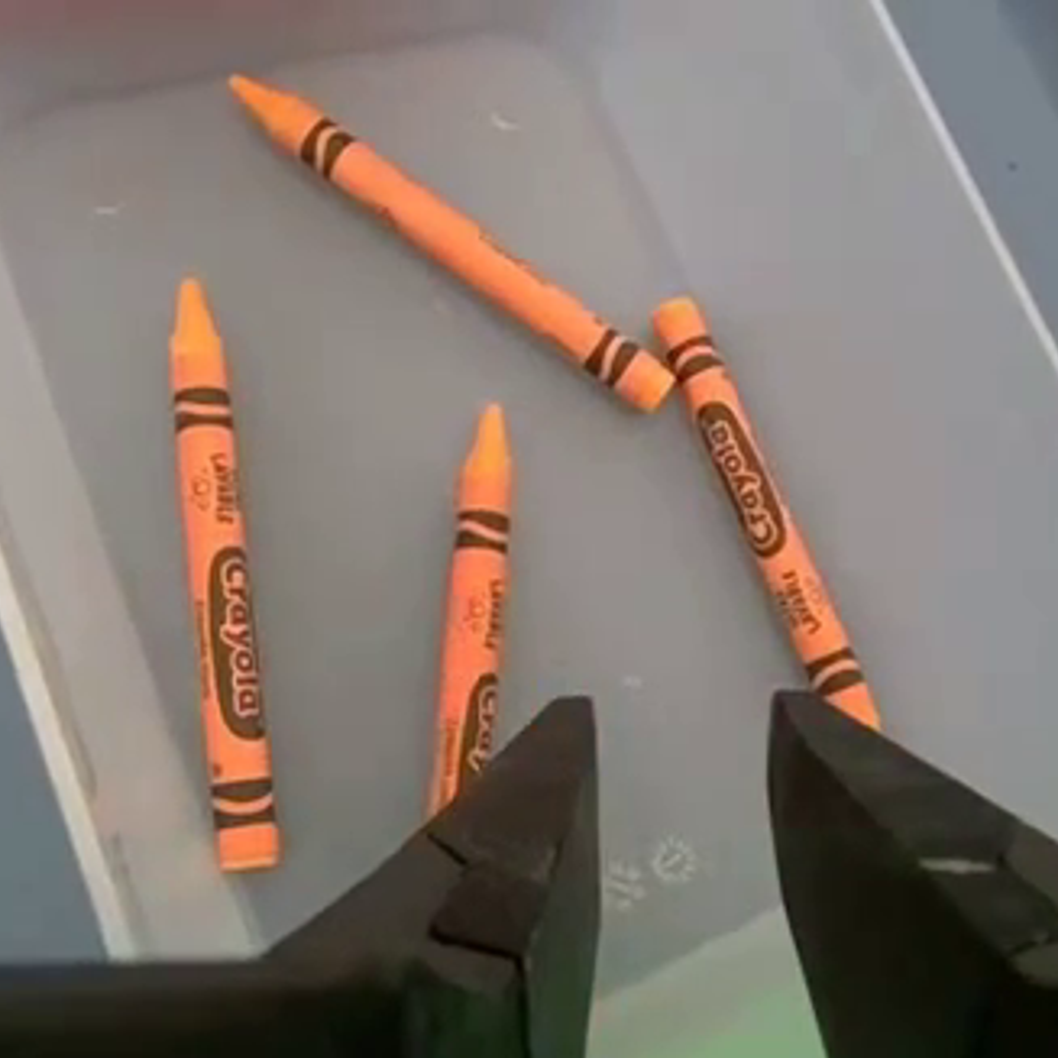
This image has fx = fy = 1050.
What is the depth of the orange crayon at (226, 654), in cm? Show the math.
True size ≈ 9.3 cm
Endpoints: (188, 279), (249, 868)
Size in the image = √((249 − 188)² + (868 − 279)²) = 592 px
Distance from the camera = focal length × true size / size in the image = 1050 × 9.3 / 592 = 16.5 cm
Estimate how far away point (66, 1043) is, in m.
0.03
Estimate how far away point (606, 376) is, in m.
0.18
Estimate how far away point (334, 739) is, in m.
0.16
